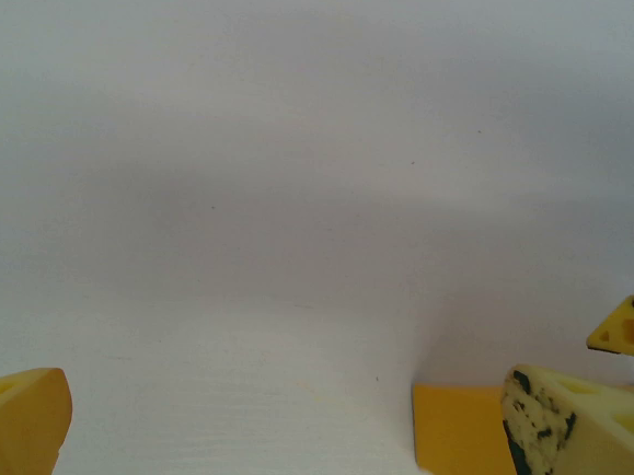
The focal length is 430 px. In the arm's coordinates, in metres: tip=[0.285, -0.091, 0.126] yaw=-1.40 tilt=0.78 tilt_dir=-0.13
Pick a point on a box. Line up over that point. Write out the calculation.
Box: pixel (459, 432)
Where the gripper would land: (219, 368)
Error right in the image ≈ 0.099 m
Error up in the image ≈ -0.026 m
Image right, in the arm's axes = (cos(yaw), sin(yaw)) = (cos(-1.40), sin(-1.40)) = (0.170, -0.985)
Image up, in the arm's axes = (-sin(yaw), cos(yaw)) = (0.985, 0.170)
Move = error right * image right + error up * image up = 0.099 * (0.170, -0.985) + (-0.026) * (0.985, 0.170) = (-0.009, -0.102) m
Goal = tip + move = (0.285, -0.091) + (-0.009, -0.102) = (0.276, -0.193) m
Length of the move = sqrt((-0.009)^2 + (-0.102)^2) = 0.102 m
Already lined up (within 0.02 m)? 0.102 >= 0.02, so no
